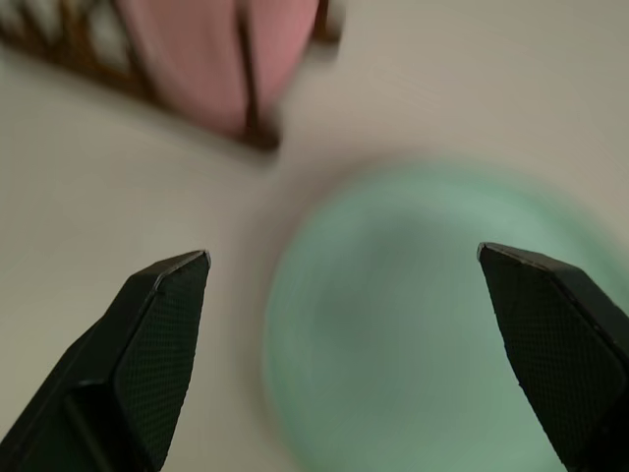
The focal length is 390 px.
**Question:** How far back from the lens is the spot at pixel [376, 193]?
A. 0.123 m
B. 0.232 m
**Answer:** B.

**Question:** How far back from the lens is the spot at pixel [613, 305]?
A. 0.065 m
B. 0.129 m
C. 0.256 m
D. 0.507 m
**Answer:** A.

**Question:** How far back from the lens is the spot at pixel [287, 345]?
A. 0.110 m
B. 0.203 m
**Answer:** B.

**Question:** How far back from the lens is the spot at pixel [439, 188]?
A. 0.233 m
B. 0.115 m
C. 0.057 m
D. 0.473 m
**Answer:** A.

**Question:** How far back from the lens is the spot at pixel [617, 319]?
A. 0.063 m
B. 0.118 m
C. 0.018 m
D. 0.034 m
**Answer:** A.

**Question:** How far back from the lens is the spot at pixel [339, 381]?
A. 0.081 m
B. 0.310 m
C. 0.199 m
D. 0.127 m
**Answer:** C.

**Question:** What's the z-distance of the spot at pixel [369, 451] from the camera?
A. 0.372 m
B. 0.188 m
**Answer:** B.

